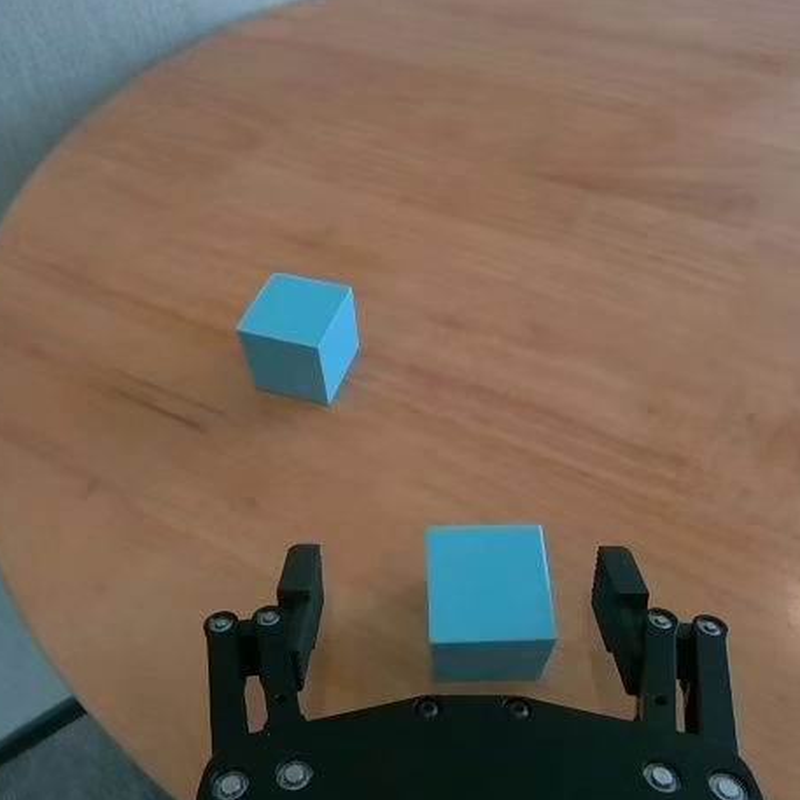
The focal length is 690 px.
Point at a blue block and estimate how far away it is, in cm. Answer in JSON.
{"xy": [489, 601], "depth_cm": 16.1}
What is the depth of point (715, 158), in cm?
33.6
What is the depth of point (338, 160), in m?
0.345
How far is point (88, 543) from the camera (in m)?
0.210
